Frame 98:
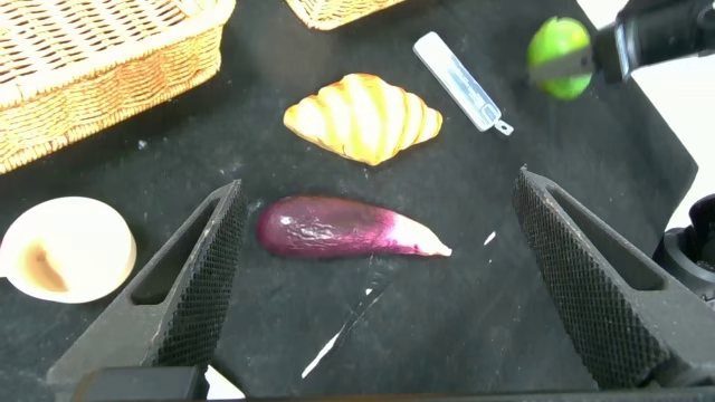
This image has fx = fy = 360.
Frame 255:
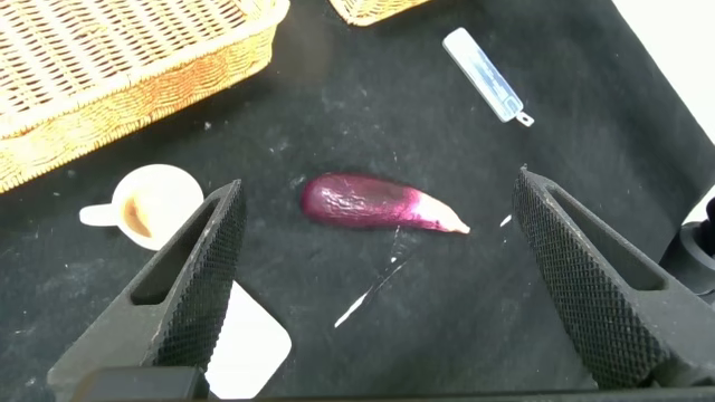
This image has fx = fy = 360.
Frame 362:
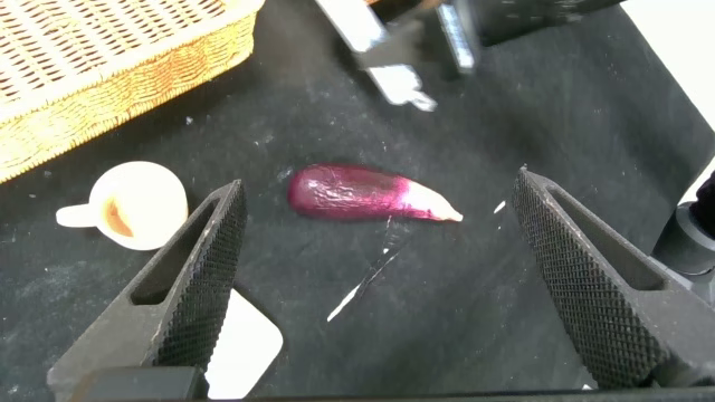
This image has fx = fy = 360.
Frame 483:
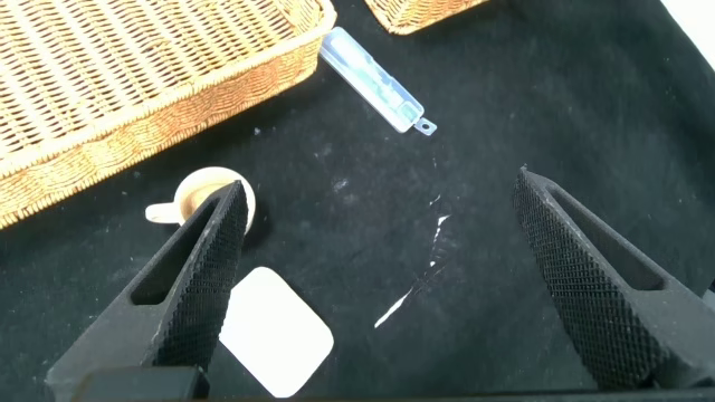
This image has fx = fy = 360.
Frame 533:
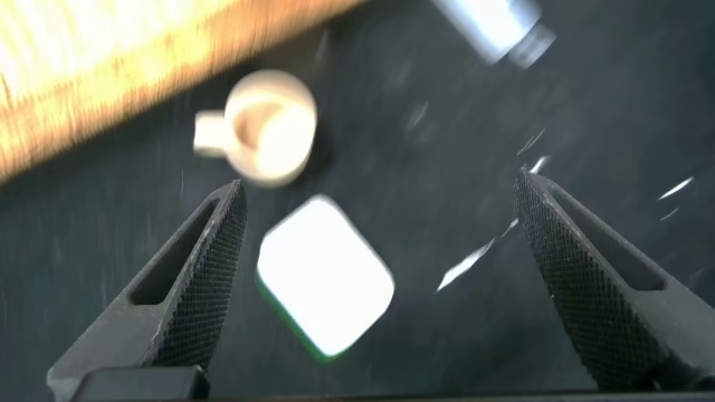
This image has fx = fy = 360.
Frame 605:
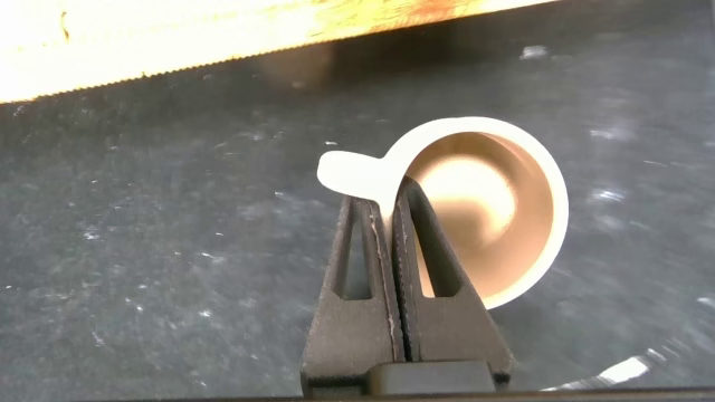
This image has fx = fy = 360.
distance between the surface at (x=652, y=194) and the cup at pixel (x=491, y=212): 140 mm.
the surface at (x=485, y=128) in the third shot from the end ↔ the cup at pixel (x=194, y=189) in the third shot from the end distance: 308 mm.
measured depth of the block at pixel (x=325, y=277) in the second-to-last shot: 236 mm.
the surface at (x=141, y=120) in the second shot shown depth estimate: 274 mm.
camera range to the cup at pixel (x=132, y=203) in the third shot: 251 mm.
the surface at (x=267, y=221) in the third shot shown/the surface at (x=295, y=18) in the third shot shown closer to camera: The surface at (x=267, y=221) in the third shot shown.
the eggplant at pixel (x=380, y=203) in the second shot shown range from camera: 306 mm.
